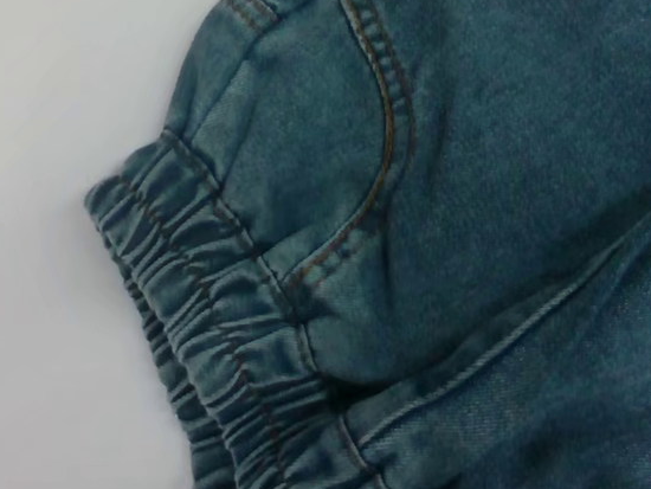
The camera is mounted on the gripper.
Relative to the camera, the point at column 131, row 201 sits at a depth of 10.0 inches.
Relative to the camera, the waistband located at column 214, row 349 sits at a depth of 9.6 inches.
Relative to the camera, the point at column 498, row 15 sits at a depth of 9.9 inches.
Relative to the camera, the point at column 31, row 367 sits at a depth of 10.5 inches.
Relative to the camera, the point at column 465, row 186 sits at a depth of 9.7 inches.
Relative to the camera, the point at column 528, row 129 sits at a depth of 9.7 inches.
